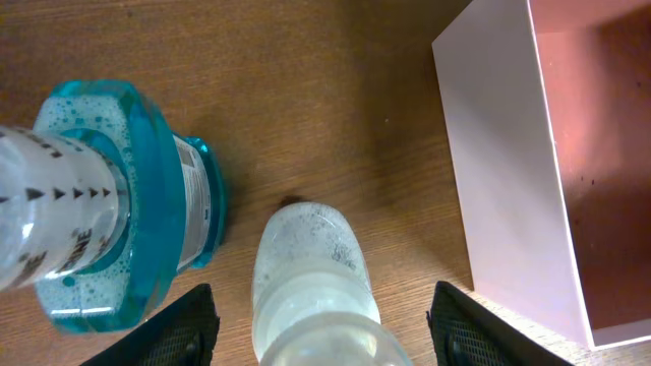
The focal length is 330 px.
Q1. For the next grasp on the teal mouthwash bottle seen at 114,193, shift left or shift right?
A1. Left

